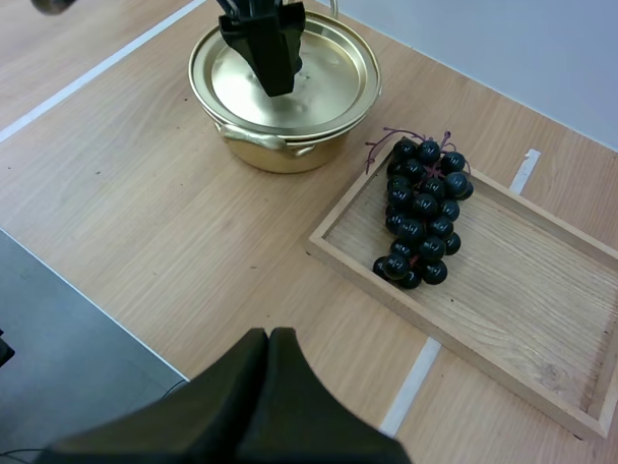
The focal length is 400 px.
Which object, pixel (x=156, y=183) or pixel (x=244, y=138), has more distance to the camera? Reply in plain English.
Of the pair pixel (x=156, y=183) and pixel (x=244, y=138), the one farther out is pixel (x=156, y=183).
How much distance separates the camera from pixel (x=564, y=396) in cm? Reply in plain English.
Pixel (x=564, y=396) sits 29.8 cm from the camera.
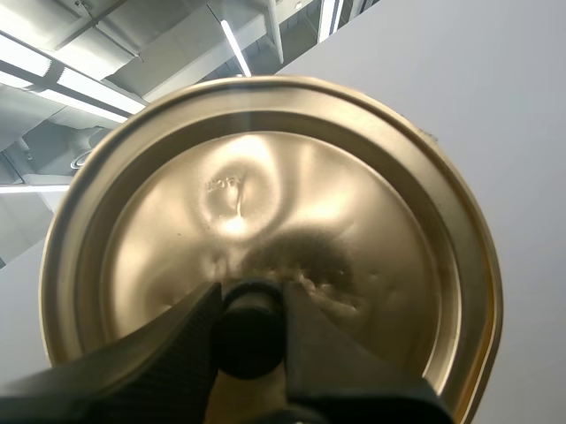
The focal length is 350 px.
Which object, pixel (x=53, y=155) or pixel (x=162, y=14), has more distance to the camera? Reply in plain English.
Of the pair pixel (x=53, y=155) and pixel (x=162, y=14), the one farther out is pixel (x=53, y=155).
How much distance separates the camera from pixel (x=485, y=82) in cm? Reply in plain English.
Pixel (x=485, y=82) sits 30.7 cm from the camera.
